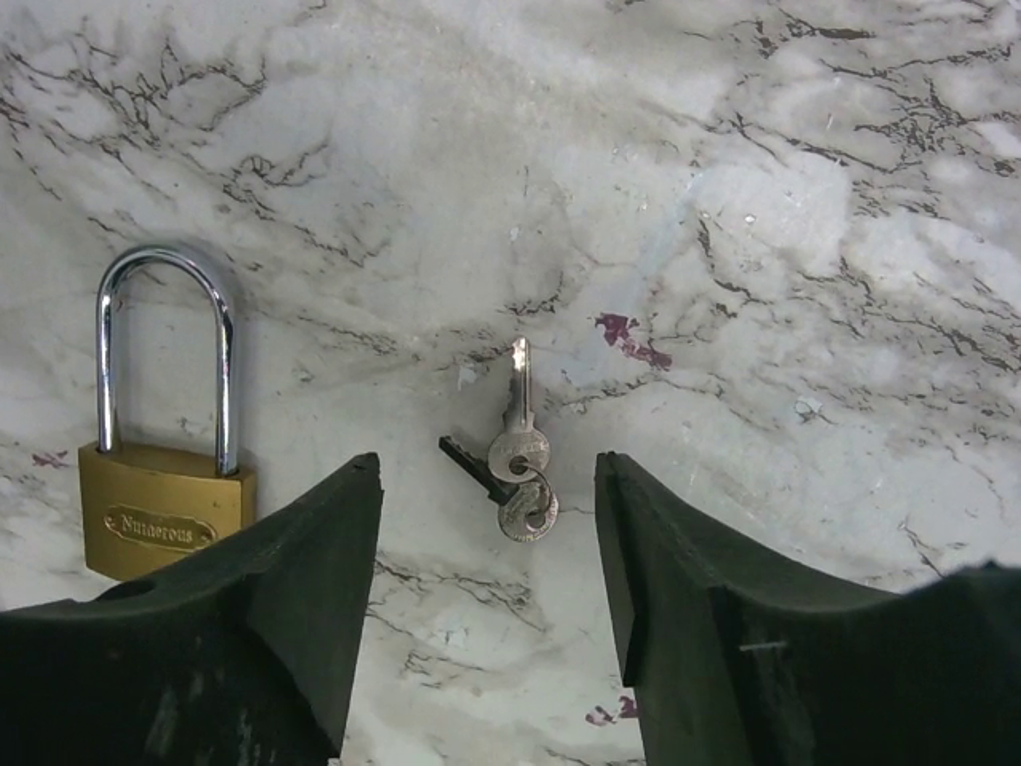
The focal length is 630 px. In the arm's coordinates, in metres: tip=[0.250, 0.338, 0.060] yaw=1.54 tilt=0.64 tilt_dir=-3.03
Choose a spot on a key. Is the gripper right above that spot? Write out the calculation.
Key: at (522, 439)
Going straight down, the gripper lands at: (513, 415)
Offset right in the image ≈ 0.002 m
Offset up in the image ≈ -0.008 m
Image right, in the arm's axes = (cos(yaw), sin(yaw)) = (cos(1.54), sin(1.54)) = (0.031, 1.000)
Image up, in the arm's axes = (-sin(yaw), cos(yaw)) = (-1.000, 0.031)
Move = offset right · image right + offset up · image up = 0.002 · (0.031, 1.000) + (-0.008) · (-1.000, 0.031) = (0.008, 0.002) m
Goal = tip + move = (0.250, 0.338) + (0.008, 0.002) = (0.258, 0.340) m
Distance to move = √(0.008² + 0.002²) = 0.008 m
Lined up (within 0.02 m)? 0.008 < 0.02, so yes
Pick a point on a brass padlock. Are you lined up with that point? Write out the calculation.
Brass padlock: at (157, 503)
Going straight down, the gripper lands at: (513, 415)
Offset right in the image ≈ -0.114 m
Offset up in the image ≈ -0.027 m
Image right, in the arm's axes = (cos(yaw), sin(yaw)) = (cos(1.54), sin(1.54)) = (0.031, 1.000)
Image up, in the arm's axes = (-sin(yaw), cos(yaw)) = (-1.000, 0.031)
Move = offset right · image right + offset up · image up = -0.114 · (0.031, 1.000) + (-0.027) · (-1.000, 0.031) = (0.023, -0.115) m
Goal = tip + move = (0.250, 0.338) + (0.023, -0.115) = (0.273, 0.223) m
Distance to move = √(0.023² + (-0.115)²) = 0.117 m
Lined up (within 0.02 m)? 0.117 ≥ 0.02, so no
